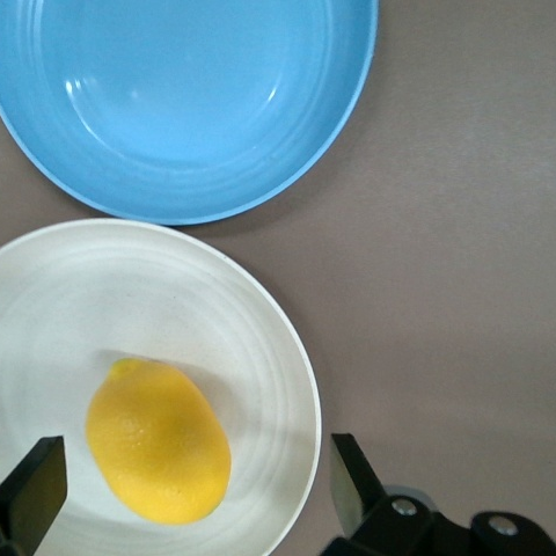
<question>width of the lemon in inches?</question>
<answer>about 2.4 inches</answer>
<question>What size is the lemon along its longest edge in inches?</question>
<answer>about 3.4 inches</answer>
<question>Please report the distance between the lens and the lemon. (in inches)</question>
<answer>about 8.2 inches</answer>
